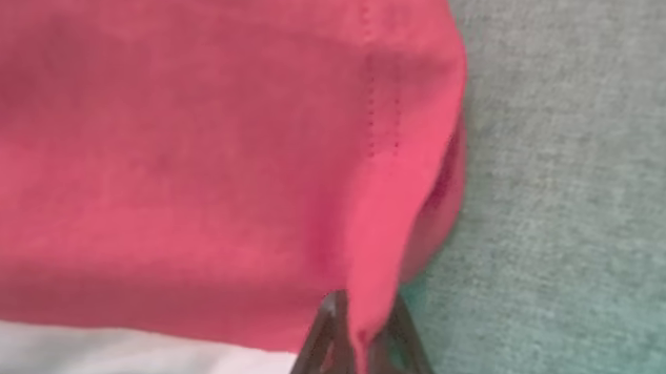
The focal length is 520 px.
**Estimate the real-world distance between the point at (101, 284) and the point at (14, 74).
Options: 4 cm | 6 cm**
4 cm

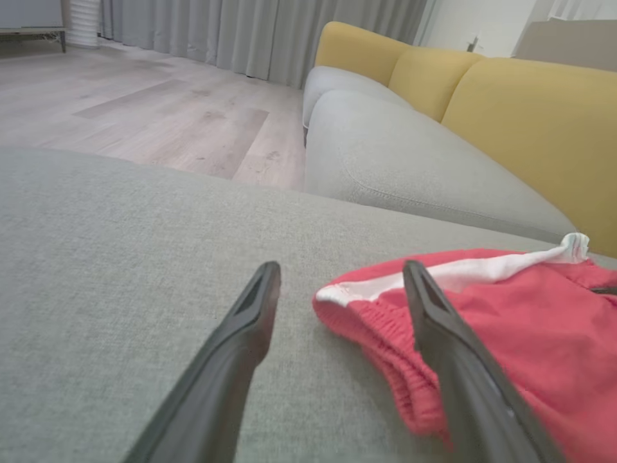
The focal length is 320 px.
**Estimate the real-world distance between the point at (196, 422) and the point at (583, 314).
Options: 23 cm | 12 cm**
23 cm

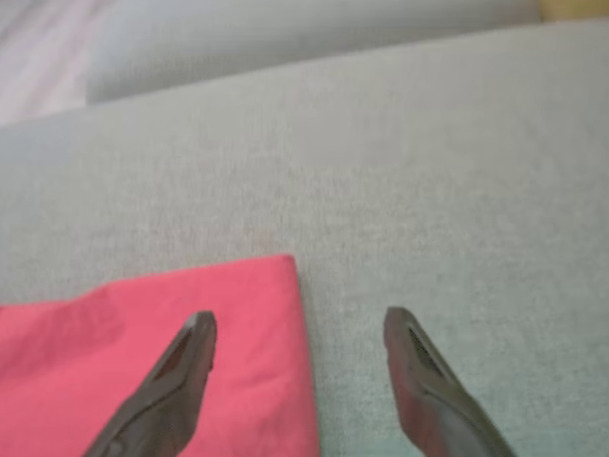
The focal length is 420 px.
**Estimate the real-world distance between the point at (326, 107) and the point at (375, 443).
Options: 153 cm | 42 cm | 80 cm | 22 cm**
22 cm

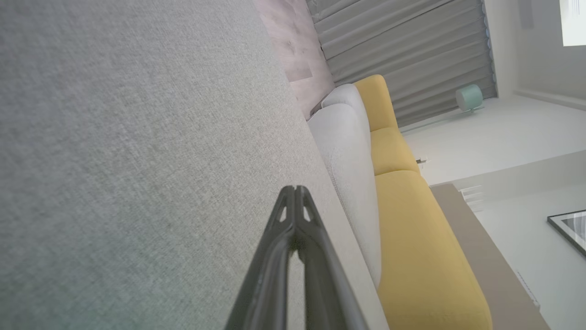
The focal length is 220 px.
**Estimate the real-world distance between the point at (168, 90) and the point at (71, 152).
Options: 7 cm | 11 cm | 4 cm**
7 cm

